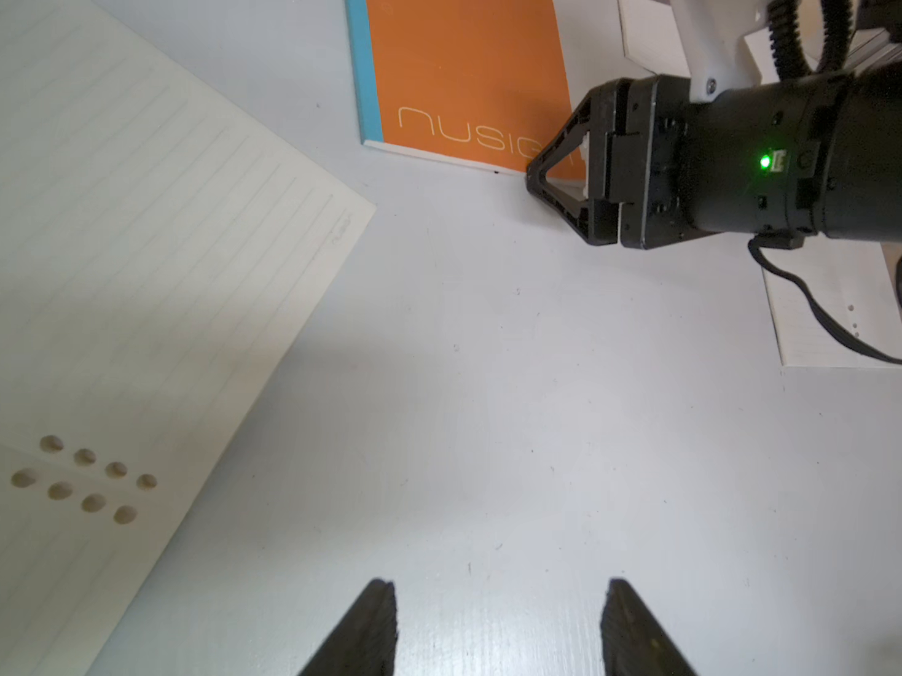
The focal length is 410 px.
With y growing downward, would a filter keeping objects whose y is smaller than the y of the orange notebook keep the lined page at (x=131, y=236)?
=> No.
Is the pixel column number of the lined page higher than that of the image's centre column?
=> No.
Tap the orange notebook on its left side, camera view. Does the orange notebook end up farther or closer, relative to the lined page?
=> Farther.
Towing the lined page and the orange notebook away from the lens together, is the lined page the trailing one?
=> Yes.
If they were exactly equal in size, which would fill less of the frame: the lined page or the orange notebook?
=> The orange notebook.
